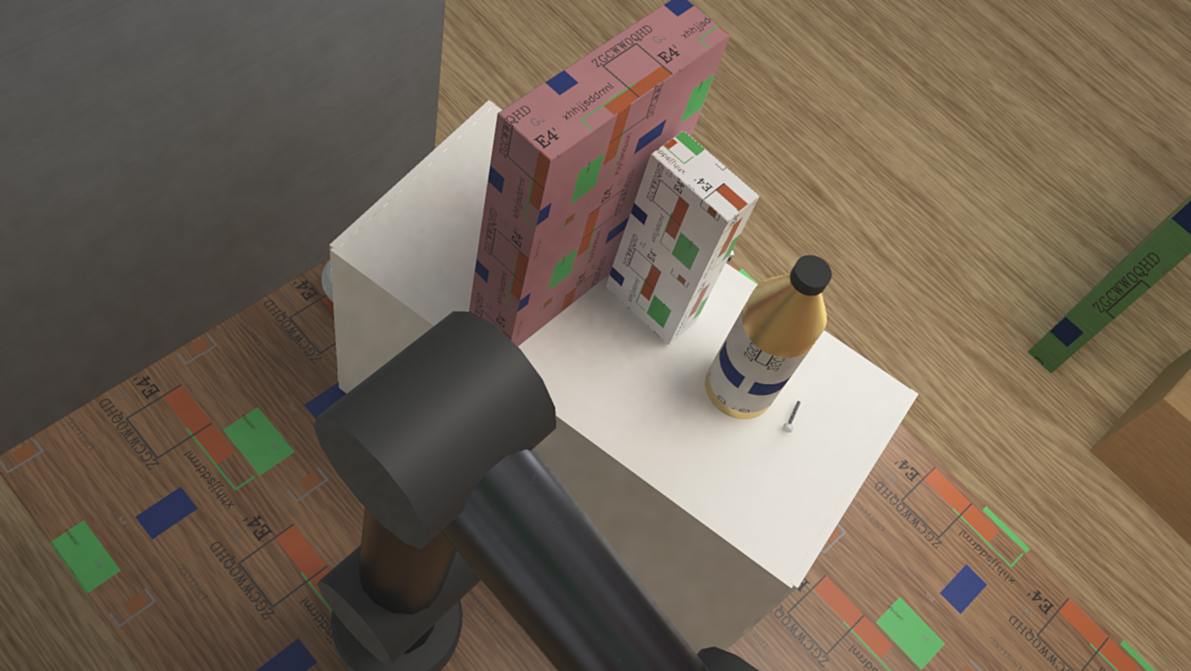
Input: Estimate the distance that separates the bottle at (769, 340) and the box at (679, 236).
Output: Approximately 116 millimetres.
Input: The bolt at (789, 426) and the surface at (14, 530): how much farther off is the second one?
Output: The surface at (14, 530) sits 727 millimetres further back.
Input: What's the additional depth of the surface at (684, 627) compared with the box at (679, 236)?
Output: 233 millimetres, approximately.
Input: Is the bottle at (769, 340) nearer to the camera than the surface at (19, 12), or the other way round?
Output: Should be the bottle at (769, 340).
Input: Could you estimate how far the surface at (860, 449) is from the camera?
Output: 1030 millimetres, roughly.
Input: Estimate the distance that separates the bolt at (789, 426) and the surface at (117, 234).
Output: Approximately 1022 millimetres.
